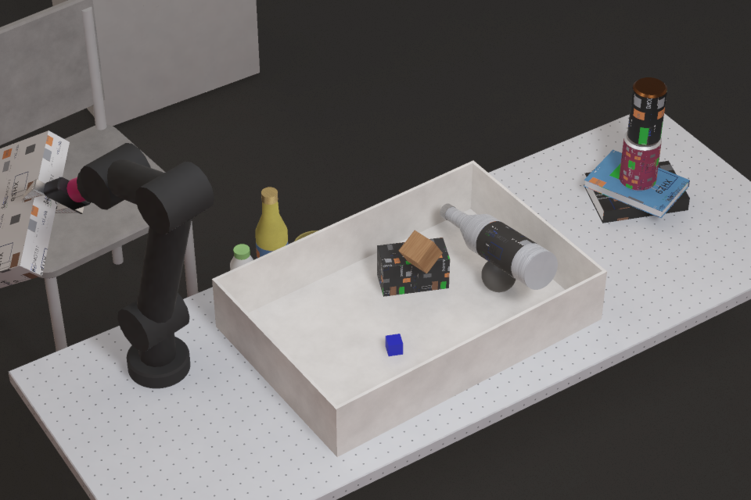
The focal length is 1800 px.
the ball seen at (496,278) camera range ... 3.37 m
Euclidean distance the box seen at (407,274) to the book seen at (637,199) ... 0.51 m
distance the can seen at (647,111) to the ball seen at (496,278) ... 0.44 m
depth reading for the can seen at (647,111) ... 3.44 m
the point at (269,320) to the point at (619,126) dist ... 0.93 m
est. distance the point at (329,212) to the point at (113,174) ... 1.98 m
